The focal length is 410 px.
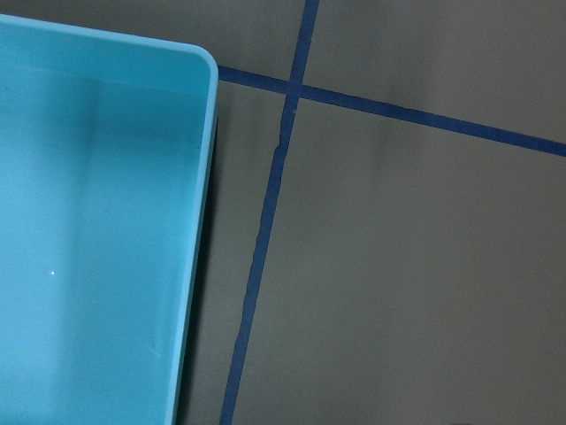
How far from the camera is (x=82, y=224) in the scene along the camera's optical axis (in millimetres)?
319

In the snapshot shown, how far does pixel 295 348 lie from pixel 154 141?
203 millimetres

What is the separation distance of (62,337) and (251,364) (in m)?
0.15

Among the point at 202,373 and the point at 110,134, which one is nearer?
the point at 110,134

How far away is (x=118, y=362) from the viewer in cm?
33.2

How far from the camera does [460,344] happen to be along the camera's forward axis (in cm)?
35.0

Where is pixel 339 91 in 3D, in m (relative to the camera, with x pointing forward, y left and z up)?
(0.323, -0.043, 0.094)

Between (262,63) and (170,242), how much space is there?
0.517ft

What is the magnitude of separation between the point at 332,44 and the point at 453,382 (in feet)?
0.98

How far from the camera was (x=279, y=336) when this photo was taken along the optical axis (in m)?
0.34

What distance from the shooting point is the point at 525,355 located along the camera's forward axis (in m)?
0.35

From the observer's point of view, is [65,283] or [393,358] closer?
[65,283]

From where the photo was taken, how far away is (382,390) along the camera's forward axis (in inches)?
13.74

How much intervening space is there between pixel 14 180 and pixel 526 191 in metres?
0.41

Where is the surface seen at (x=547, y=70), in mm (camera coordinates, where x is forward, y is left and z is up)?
(331, -215, 115)

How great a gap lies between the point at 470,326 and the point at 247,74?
279mm

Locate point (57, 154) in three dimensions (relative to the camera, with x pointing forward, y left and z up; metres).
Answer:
(0.313, 0.173, 0.043)

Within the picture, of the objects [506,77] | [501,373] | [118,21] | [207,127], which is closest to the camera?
[207,127]

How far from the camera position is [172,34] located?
0.31m

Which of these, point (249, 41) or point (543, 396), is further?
point (543, 396)

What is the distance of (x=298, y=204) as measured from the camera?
1.080 ft

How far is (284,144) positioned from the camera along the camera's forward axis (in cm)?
32.4

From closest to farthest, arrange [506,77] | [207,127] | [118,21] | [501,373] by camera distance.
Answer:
[207,127] < [118,21] < [506,77] < [501,373]
